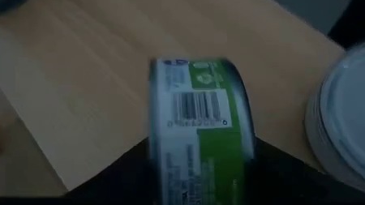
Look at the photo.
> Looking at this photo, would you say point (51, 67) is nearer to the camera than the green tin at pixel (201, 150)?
no
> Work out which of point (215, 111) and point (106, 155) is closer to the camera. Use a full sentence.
Between point (215, 111) and point (106, 155), the one closer to the camera is point (215, 111).
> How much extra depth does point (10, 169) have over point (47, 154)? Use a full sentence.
From the viewpoint, point (10, 169) is farther than point (47, 154) by approximately 151mm.
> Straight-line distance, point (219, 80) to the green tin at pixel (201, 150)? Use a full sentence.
In the real scene, point (219, 80) and the green tin at pixel (201, 150) are separated by 26mm, point to point.
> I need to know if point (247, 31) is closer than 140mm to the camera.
no
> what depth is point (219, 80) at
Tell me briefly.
Point (219, 80) is at a depth of 90mm.
